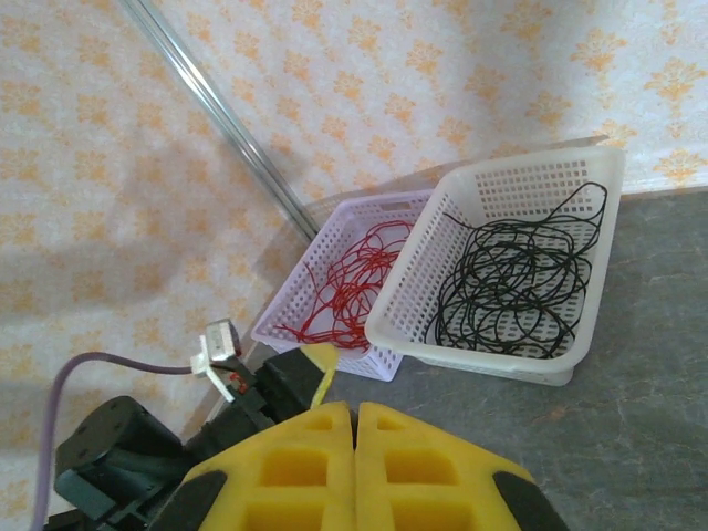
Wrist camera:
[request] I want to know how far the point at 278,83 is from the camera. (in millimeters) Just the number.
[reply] 763
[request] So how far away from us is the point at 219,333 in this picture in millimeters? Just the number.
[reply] 409
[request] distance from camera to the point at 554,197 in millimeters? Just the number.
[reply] 643
